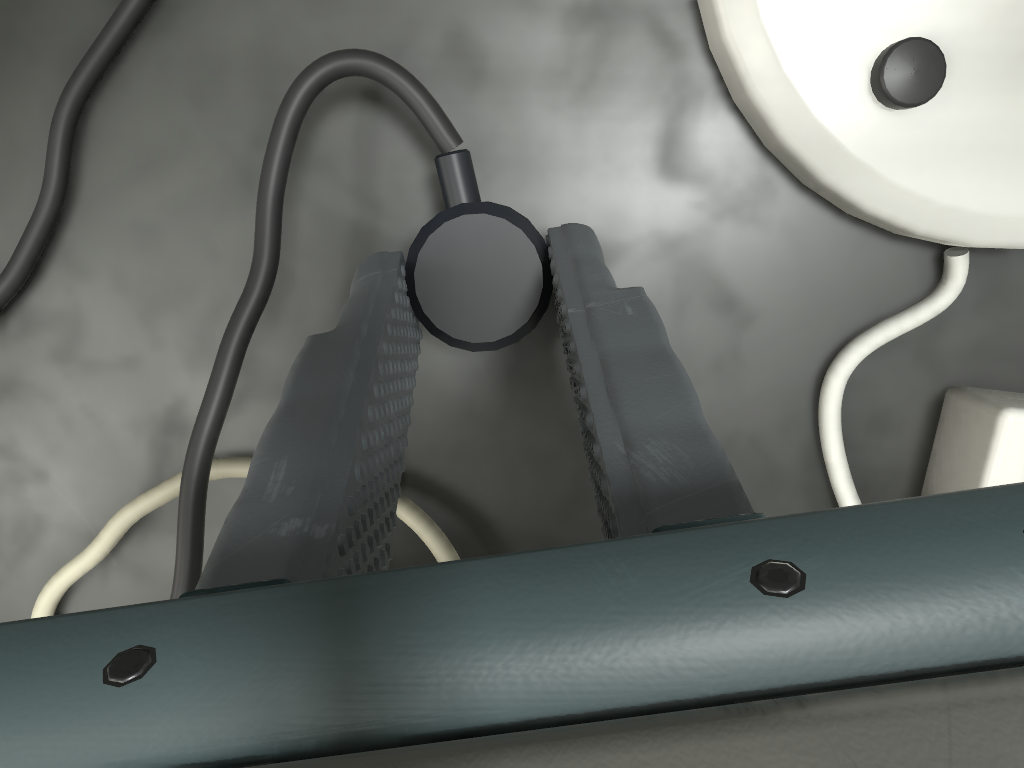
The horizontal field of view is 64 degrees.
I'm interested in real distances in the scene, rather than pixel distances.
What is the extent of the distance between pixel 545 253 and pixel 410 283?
0.033 metres

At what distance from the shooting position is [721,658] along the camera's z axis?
2.57 inches

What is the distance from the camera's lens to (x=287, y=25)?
215mm

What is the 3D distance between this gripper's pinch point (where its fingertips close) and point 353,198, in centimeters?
4.7

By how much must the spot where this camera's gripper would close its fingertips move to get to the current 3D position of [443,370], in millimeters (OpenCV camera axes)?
(-12, 21, 28)

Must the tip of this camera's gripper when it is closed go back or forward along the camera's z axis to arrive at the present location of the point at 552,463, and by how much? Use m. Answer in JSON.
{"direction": "forward", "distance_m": 0.034}

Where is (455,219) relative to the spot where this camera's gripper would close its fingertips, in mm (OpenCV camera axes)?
(-6, -13, -16)

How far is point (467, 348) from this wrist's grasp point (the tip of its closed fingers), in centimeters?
1.8

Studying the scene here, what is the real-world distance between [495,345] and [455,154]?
0.046 m

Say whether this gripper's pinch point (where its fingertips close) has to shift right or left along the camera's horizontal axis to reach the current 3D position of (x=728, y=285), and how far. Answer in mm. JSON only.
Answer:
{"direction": "right", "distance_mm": 68}

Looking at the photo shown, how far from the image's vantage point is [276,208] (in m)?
0.190

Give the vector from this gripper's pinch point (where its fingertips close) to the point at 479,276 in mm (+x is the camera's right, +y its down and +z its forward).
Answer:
(0, 0, -13)

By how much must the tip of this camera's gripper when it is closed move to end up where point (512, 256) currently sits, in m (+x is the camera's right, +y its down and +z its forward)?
(0.008, -0.005, -0.014)

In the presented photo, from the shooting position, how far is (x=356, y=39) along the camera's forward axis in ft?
0.707

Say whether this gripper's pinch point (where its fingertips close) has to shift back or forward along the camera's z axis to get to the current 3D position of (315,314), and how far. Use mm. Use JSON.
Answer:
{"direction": "forward", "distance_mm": 25}

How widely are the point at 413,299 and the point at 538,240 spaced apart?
3.3 centimetres

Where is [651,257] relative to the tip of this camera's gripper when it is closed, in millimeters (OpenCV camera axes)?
(46, -10, 21)

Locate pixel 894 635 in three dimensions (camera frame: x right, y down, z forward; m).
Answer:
(0.030, 0.020, 0.065)

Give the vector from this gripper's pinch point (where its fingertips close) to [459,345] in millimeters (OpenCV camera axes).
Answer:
(-5, 16, -7)

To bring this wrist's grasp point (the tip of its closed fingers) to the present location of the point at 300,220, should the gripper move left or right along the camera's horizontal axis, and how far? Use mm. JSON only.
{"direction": "left", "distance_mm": 51}
